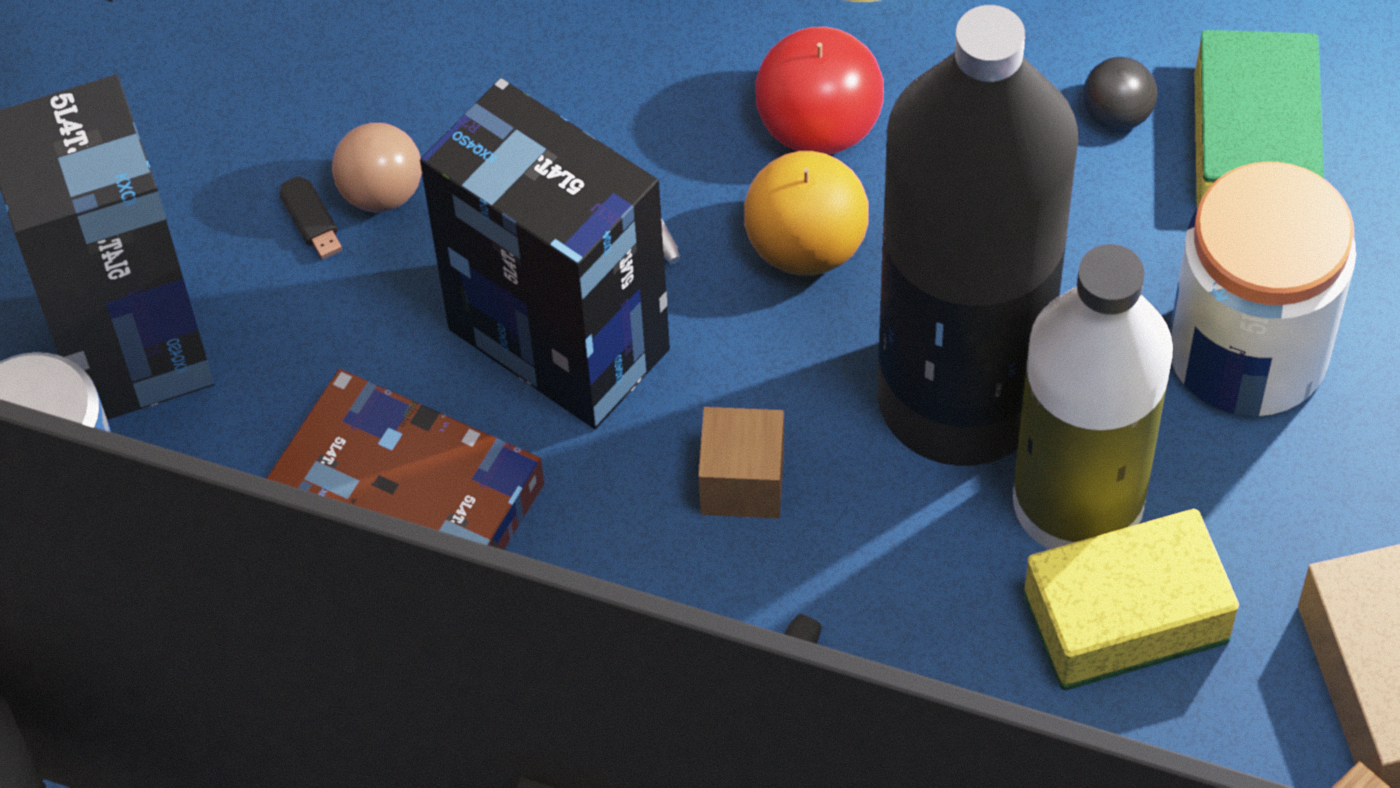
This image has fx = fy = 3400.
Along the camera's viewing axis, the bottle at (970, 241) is 1.56 m out.
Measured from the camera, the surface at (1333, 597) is 1.65 m away.
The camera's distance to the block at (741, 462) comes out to 1.70 m.
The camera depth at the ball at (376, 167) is 1.79 m.
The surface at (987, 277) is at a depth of 1.59 m.
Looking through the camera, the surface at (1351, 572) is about 1.65 m away.
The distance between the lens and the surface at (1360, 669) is 1.63 m.
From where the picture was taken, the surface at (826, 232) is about 1.76 m away.
